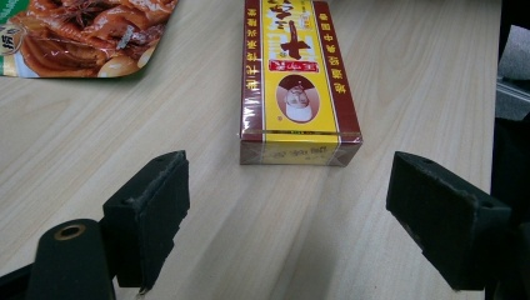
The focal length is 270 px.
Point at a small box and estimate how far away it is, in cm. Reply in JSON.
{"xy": [300, 130], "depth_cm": 12.5}
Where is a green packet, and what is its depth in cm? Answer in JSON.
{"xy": [69, 38], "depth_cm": 16.6}
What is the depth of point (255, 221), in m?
0.128
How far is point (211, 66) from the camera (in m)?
0.179
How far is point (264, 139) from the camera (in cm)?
12.2
